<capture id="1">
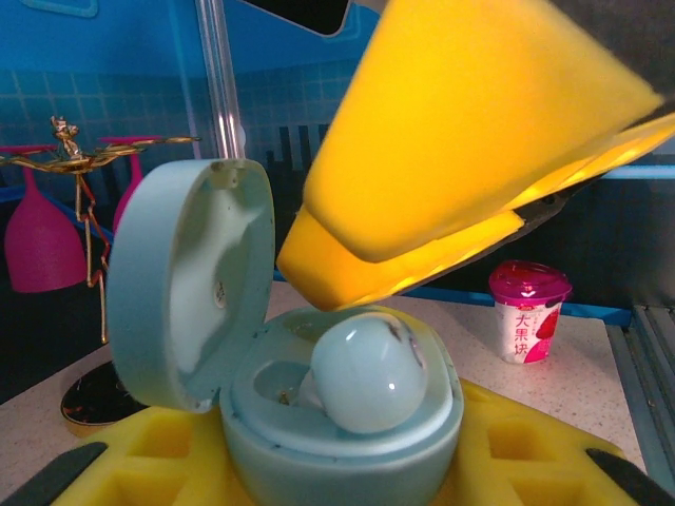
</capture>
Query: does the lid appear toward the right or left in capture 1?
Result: right
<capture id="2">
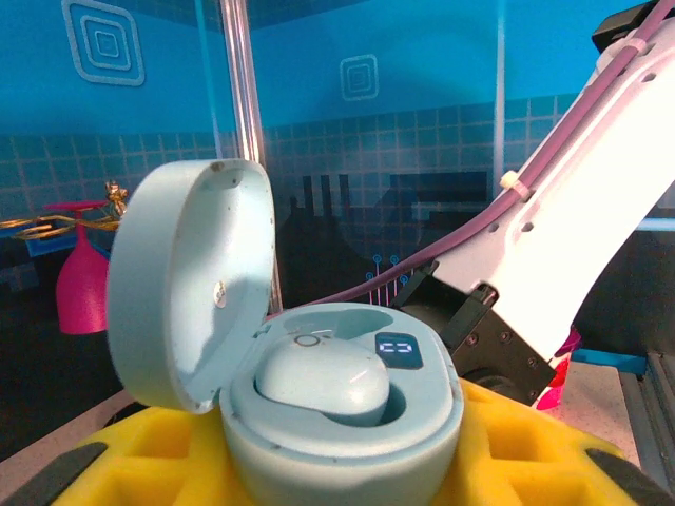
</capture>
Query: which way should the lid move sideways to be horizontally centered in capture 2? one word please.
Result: right
